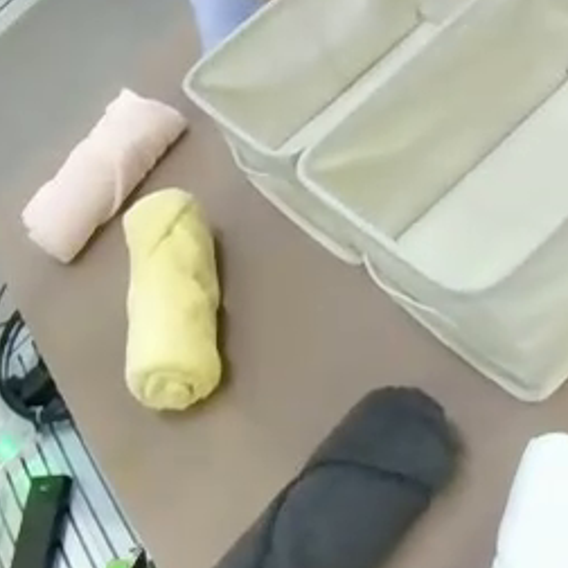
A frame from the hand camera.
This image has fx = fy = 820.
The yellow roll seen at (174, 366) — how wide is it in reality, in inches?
3.3 in.

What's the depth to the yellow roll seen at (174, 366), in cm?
66.5 cm.

